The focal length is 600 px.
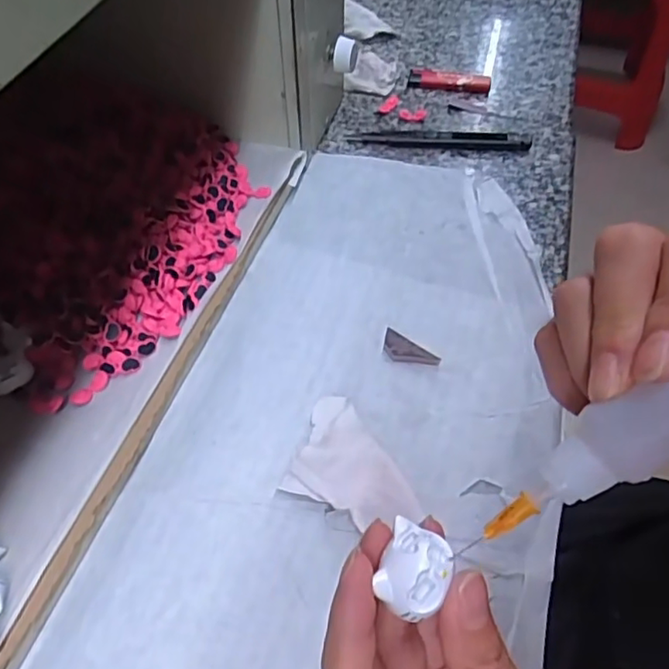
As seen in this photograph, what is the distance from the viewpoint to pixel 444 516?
1.055 ft

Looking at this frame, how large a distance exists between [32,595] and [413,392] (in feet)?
0.74

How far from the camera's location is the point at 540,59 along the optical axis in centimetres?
65.9

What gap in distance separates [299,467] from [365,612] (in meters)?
0.17

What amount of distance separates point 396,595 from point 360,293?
0.27 m

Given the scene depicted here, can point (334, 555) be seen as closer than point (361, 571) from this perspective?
No

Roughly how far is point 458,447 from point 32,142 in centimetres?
36.2

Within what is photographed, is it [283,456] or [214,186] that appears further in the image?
[214,186]

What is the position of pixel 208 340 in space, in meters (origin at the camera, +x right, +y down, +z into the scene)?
(-0.081, 0.004, 0.388)

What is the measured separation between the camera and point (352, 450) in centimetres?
33.0

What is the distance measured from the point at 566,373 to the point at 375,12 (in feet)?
2.18

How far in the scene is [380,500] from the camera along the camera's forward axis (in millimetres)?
321

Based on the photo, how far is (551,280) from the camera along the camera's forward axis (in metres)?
0.44

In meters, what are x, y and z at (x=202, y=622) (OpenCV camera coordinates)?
(-0.064, 0.139, 0.290)

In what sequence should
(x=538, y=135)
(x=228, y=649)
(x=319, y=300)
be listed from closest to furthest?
(x=228, y=649) → (x=319, y=300) → (x=538, y=135)

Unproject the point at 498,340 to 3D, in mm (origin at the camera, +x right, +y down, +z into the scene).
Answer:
(107, 4, 393)

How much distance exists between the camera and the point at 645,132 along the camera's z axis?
2.44 m

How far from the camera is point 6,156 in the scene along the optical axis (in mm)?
423

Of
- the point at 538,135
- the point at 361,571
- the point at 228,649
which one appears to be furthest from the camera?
the point at 538,135

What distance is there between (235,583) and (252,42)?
37.4 centimetres

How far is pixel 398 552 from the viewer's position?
0.579 feet

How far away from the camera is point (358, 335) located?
0.39 metres
